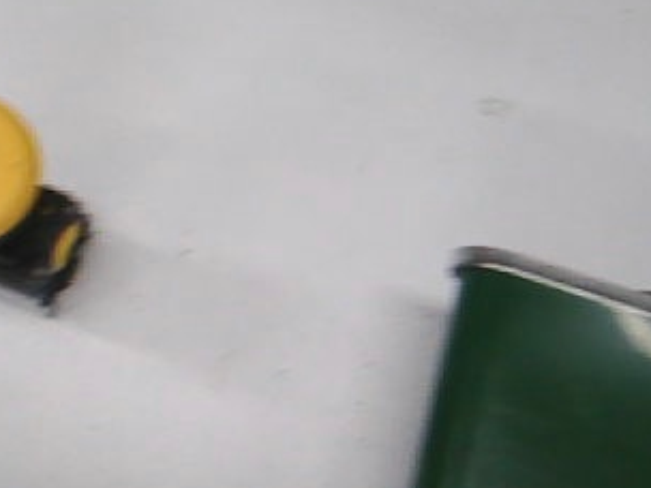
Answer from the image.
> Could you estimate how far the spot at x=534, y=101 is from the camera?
32.5 cm.
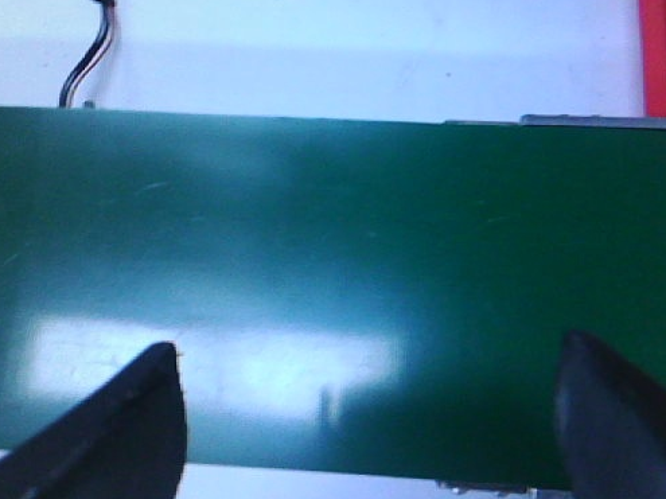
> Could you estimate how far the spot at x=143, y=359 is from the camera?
10.4 cm.
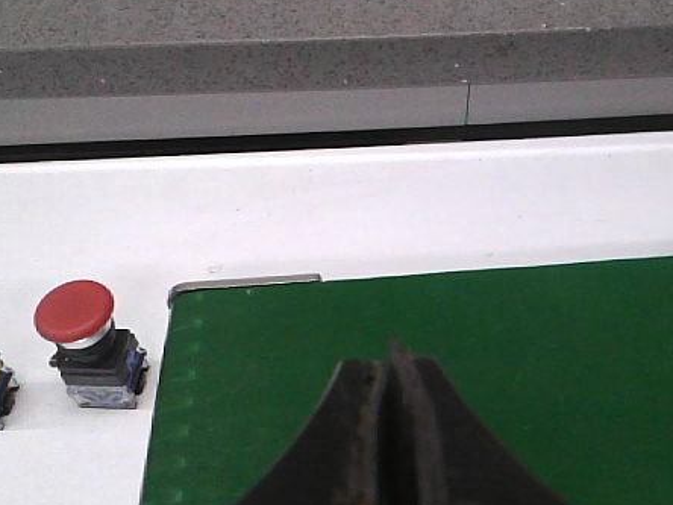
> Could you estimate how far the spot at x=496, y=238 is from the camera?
49.5 cm.
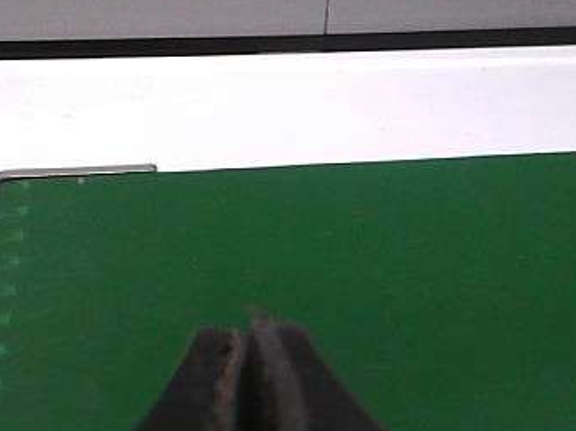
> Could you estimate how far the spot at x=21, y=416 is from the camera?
30.3 cm.
